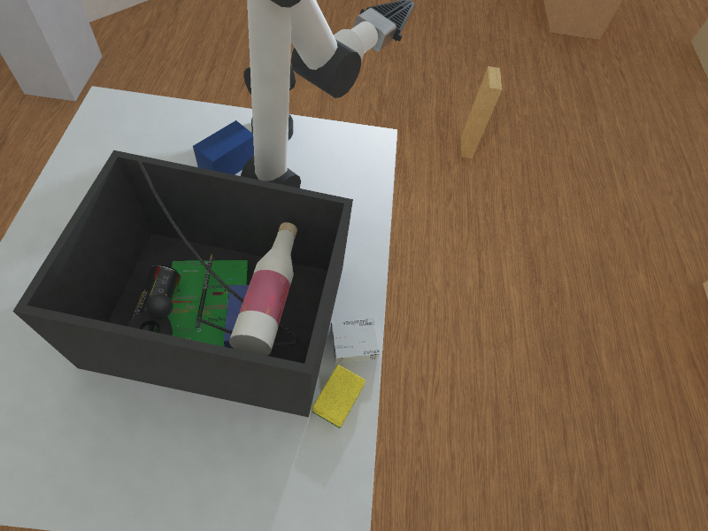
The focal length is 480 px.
The box at (x=354, y=341) lies at roughly 866 millimetres from the camera.
The depth at the pencil at (x=203, y=292) is 865 millimetres.
The straight-line distance between the bottle at (x=265, y=296) and the box at (x=354, y=341) is 228 millimetres.
Seen from the camera, the spot at (x=304, y=225) lies at a depth of 851 millimetres.
The camera is separated from the spot at (x=665, y=520) by 1673 millimetres.
The z-distance from the camera to the bottle at (x=265, y=296) is 700 millimetres.
The spot at (x=334, y=240) lies at roughly 874 millimetres from the camera.
From the spot at (x=334, y=240) to the pencil at (x=203, y=292) it is 250 millimetres.
